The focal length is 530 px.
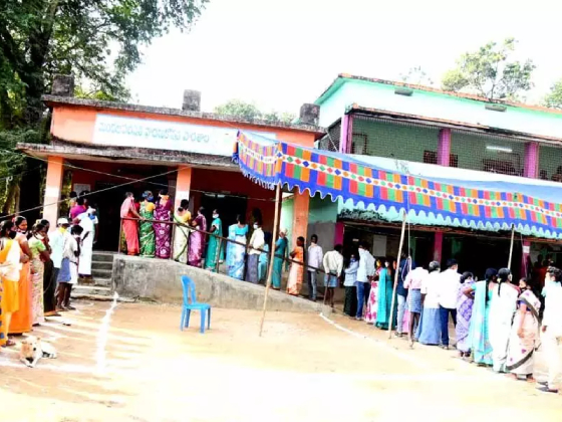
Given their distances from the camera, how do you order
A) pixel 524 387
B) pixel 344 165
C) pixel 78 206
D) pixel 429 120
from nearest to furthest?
pixel 524 387 < pixel 344 165 < pixel 78 206 < pixel 429 120

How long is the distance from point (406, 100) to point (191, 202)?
6.69 m

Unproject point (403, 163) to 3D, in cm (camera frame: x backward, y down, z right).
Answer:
(-1409, -126, 326)

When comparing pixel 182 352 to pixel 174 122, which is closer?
pixel 182 352

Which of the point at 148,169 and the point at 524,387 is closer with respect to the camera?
the point at 524,387

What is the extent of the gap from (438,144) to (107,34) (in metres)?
11.2

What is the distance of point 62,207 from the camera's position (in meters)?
20.7

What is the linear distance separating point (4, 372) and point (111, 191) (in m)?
10.1

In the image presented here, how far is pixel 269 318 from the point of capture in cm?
995

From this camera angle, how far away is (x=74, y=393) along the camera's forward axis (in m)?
4.43

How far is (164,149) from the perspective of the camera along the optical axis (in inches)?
482

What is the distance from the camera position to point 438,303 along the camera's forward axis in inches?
338

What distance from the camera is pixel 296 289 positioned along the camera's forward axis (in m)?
11.4

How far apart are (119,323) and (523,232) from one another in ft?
37.1

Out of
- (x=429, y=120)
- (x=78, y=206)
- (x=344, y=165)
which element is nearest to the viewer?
(x=344, y=165)

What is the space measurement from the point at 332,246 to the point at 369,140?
3070mm

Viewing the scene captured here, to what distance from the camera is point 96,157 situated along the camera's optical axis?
1200cm

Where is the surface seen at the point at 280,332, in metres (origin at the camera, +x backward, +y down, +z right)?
(-8.66, 1.99, -0.01)

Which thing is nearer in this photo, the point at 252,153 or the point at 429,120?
the point at 252,153

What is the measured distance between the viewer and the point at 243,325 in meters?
9.02

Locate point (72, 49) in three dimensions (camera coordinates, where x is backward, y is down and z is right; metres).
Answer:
(-17.22, -5.32, -6.88)

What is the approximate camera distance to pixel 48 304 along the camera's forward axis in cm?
813

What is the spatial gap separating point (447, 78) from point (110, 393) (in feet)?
83.6
